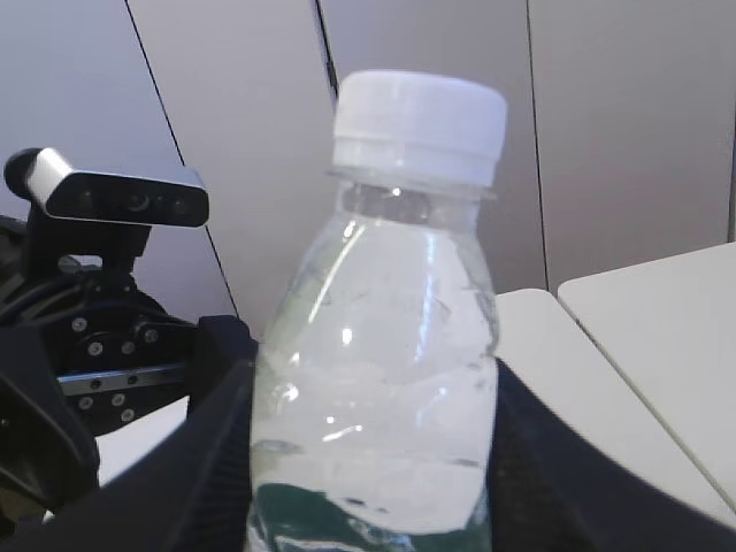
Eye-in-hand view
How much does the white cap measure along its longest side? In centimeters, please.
The longest measurement of the white cap is around 3 cm.
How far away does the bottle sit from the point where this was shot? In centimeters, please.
Seen from the camera, the bottle lies at a depth of 9 cm.
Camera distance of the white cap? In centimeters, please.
By my estimate, the white cap is 9 cm from the camera.
